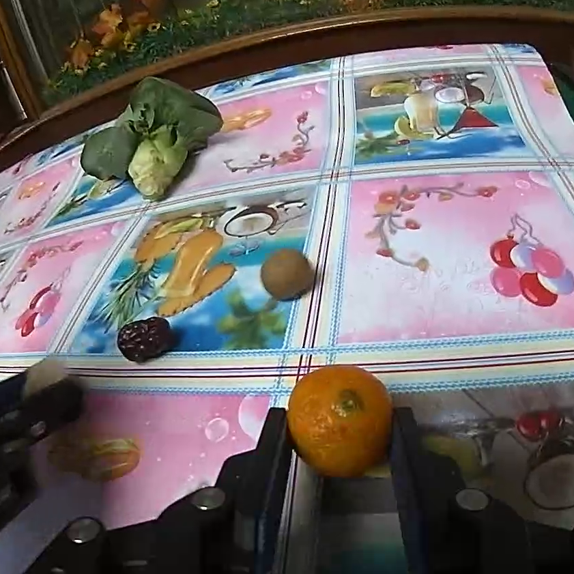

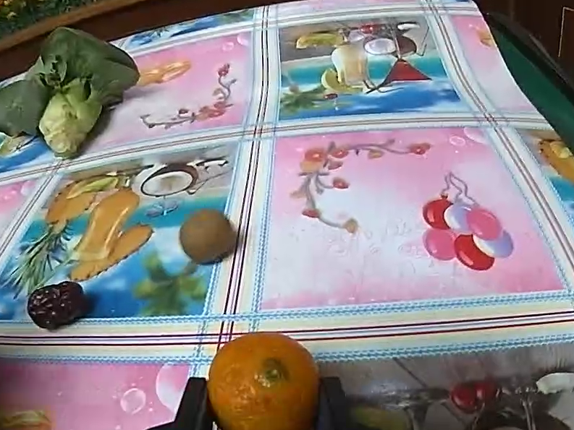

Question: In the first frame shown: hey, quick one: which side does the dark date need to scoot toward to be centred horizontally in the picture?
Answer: right

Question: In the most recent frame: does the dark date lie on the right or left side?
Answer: left

